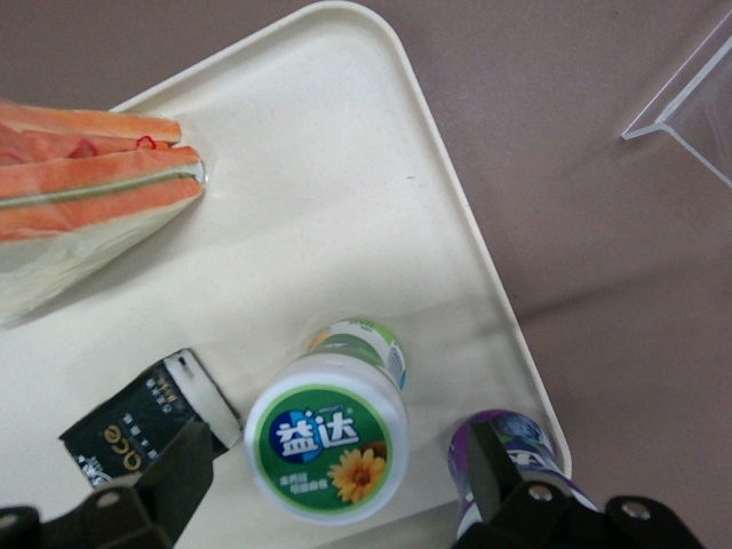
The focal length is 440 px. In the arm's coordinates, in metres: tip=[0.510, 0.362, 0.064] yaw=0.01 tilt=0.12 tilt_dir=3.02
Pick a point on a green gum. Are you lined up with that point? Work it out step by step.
Green gum: pixel (328, 439)
Where the gripper would land: (343, 426)
Error right in the image ~ -0.002 m
Error up in the image ~ 0.002 m
Image right, in the arm's axes = (cos(yaw), sin(yaw)) = (cos(0.01), sin(0.01)) = (1.000, 0.010)
Image up, in the arm's axes = (-sin(yaw), cos(yaw)) = (-0.010, 1.000)
Move = error right * image right + error up * image up = -0.002 * (1.000, 0.010) + 0.002 * (-0.010, 1.000) = (-0.002, 0.002) m
Target = tip + move = (0.510, 0.362) + (-0.002, 0.002) = (0.508, 0.364) m
Distance to move = sqrt((-0.002)**2 + 0.002**2) = 0.003 m
Lined up (within 0.02 m)? 0.003 < 0.02, so yes
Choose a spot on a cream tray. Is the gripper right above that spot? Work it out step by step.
Cream tray: pixel (344, 206)
Where the gripper would land: (343, 426)
Error right in the image ~ -0.009 m
Error up in the image ~ 0.079 m
Image right, in the arm's axes = (cos(yaw), sin(yaw)) = (cos(0.01), sin(0.01)) = (1.000, 0.010)
Image up, in the arm's axes = (-sin(yaw), cos(yaw)) = (-0.010, 1.000)
Move = error right * image right + error up * image up = -0.009 * (1.000, 0.010) + 0.079 * (-0.010, 1.000) = (-0.010, 0.079) m
Target = tip + move = (0.510, 0.362) + (-0.010, 0.079) = (0.500, 0.441) m
Distance to move = sqrt((-0.010)**2 + 0.079**2) = 0.080 m
Lined up (within 0.02 m)? 0.080 >= 0.02, so no
